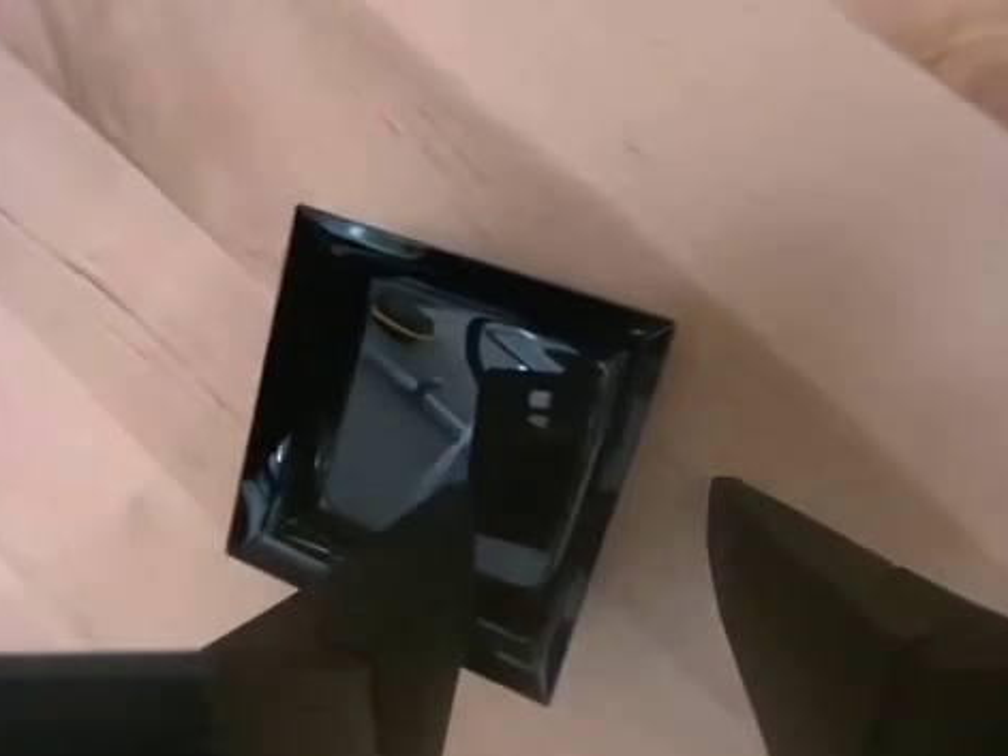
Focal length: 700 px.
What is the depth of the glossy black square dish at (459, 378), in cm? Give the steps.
Real span ≈ 6.1 cm
Opposite edges: (259, 395), (610, 512)
Span in the image = sqrt((610 - 259)^2 + (512 - 395)^2) = 370 px
Distance from the camera = focal length * real span / span in the image = 700 * 6.1 / 370 = 11.5 cm
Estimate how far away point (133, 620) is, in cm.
14.9
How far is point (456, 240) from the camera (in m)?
0.117
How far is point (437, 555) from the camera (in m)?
0.077
